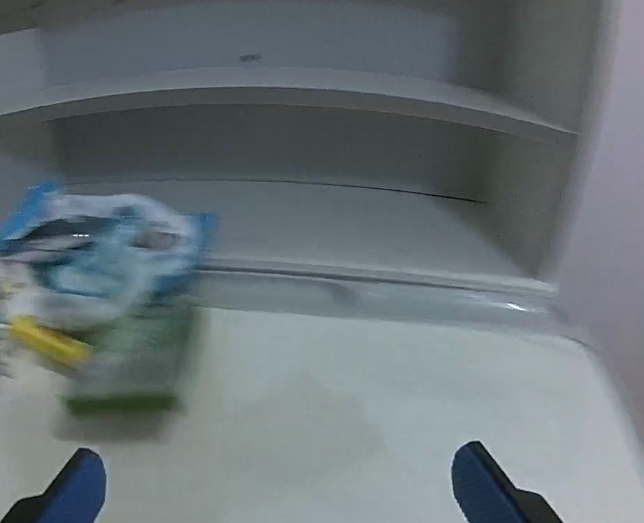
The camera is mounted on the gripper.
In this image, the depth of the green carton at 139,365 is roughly 7 in.
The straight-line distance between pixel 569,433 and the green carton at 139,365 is 9 in.
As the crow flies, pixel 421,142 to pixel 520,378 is 10 in.
